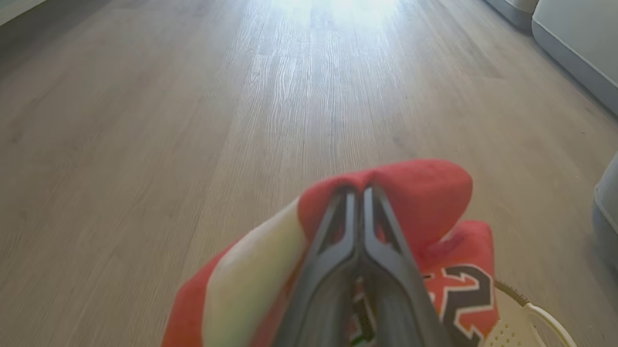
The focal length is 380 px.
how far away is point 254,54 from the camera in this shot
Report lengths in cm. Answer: 129.2
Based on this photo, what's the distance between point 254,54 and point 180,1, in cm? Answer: 57.7
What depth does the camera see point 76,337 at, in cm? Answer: 59.2
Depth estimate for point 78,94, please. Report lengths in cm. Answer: 105.3
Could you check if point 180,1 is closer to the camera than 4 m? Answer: Yes.
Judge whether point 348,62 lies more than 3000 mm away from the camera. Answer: No.
